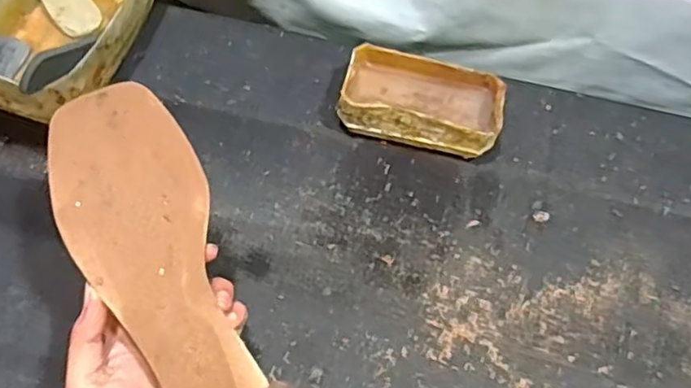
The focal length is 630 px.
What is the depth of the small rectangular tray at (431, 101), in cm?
51.9
